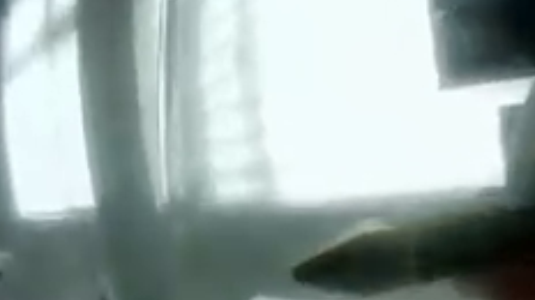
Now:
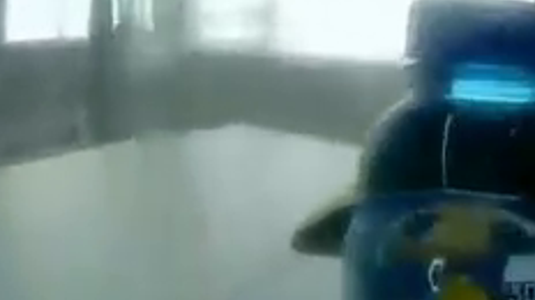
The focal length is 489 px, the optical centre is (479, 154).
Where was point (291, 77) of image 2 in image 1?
[296, 222]
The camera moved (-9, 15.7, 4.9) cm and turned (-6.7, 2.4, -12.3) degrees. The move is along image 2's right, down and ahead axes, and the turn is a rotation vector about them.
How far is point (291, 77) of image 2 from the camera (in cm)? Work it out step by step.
Match in image 1: (296, 222)
Lens distortion: too large to triangulate
Depth ~ 152.2 cm
